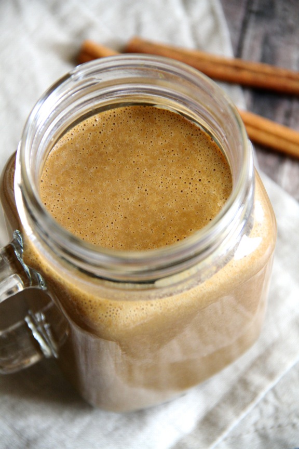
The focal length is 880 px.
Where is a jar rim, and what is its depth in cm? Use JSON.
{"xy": [123, 258], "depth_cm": 24.5}
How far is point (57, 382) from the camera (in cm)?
35.1
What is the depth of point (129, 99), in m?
0.297
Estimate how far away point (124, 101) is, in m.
0.297
